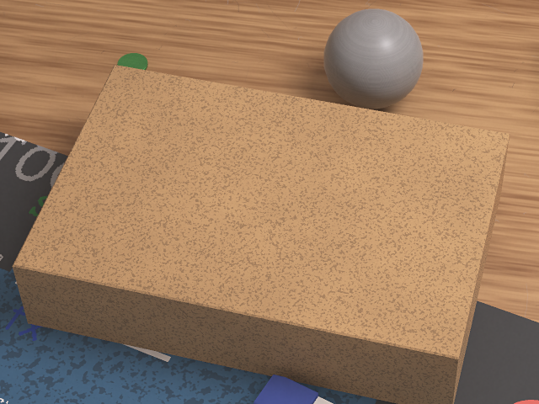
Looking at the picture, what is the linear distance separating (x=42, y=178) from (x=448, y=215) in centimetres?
23.4

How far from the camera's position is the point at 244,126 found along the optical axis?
0.72 m

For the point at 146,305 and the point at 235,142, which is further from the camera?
the point at 235,142

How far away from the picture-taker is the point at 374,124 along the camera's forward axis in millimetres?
723

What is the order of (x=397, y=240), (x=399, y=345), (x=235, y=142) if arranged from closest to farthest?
(x=399, y=345)
(x=397, y=240)
(x=235, y=142)

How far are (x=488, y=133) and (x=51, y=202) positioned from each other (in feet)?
0.75

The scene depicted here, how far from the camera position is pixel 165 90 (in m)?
0.74

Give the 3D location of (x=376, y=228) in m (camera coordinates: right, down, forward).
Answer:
(0.053, 0.013, 0.676)

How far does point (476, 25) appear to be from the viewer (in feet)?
2.77

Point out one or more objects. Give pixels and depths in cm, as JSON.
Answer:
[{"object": "ball", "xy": [373, 58], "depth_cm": 75.7}]

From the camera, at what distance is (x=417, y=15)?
0.85 m

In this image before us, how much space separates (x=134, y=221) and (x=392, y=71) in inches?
6.90

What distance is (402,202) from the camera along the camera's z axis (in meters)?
0.69

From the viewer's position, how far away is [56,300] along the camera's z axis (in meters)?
0.68

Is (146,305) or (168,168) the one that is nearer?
(146,305)

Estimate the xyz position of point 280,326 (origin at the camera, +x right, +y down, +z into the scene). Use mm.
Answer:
(5, 58, 644)

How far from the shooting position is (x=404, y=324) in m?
0.64

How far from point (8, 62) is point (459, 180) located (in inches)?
11.75
